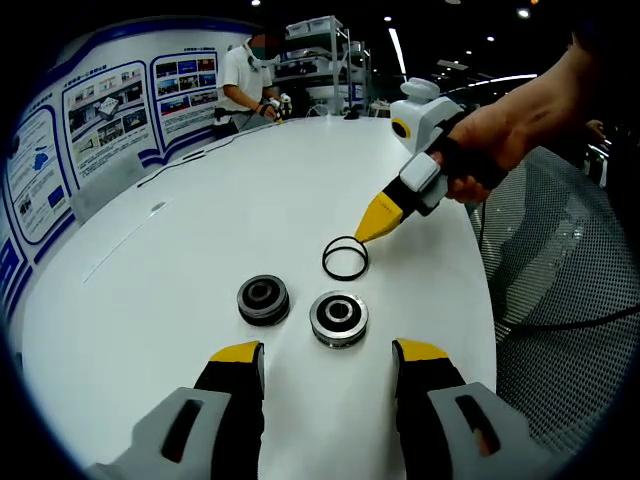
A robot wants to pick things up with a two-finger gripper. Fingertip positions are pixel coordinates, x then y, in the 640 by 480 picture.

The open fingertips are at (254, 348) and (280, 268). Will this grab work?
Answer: Yes

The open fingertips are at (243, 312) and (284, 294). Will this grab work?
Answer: No

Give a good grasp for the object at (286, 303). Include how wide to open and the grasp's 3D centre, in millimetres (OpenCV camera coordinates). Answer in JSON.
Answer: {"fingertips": [[229, 319], [298, 288]], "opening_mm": 67, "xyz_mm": [-52, 50, 170]}

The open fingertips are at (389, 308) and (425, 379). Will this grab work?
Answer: No

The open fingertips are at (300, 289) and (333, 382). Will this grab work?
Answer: No

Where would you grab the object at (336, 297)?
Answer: [[297, 321], [380, 320]]

